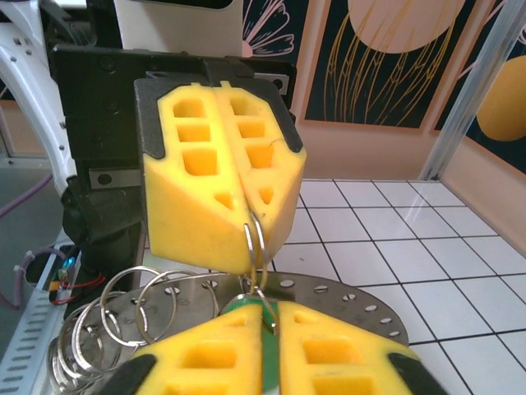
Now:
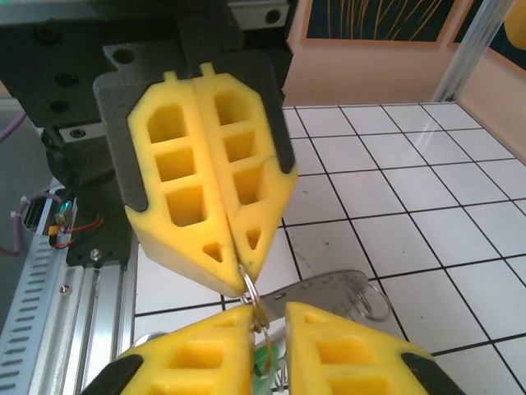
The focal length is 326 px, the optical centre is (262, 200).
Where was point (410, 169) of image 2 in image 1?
[401, 242]
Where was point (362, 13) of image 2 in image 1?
[353, 102]
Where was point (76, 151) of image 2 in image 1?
[93, 210]
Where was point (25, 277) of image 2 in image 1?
[18, 334]
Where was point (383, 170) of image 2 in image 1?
[375, 242]
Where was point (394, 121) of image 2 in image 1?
[384, 196]
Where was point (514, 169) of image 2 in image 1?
[498, 245]
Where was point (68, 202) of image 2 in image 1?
[72, 259]
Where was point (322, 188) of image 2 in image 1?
[317, 256]
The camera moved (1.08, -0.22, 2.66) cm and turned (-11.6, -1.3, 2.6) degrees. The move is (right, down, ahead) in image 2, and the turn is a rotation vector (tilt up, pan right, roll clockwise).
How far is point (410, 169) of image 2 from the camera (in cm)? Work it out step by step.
Same point in image 1: (401, 242)
Lens distortion: small
Corrected for the turn = (401, 242) rotated by (11.6, 1.3, -2.6) degrees = (410, 169)
Parallax in x = 410 - 410 = 0 px, too small to triangulate
Depth by eye ≈ 57.5 cm
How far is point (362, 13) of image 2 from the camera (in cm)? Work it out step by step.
Same point in image 1: (353, 102)
Lens distortion: small
Corrected for the turn = (353, 102) rotated by (11.6, 1.3, -2.6) degrees = (363, 18)
Parallax in y = 18 - 13 = 5 px, too small to triangulate
Depth by eye ≈ 64.5 cm
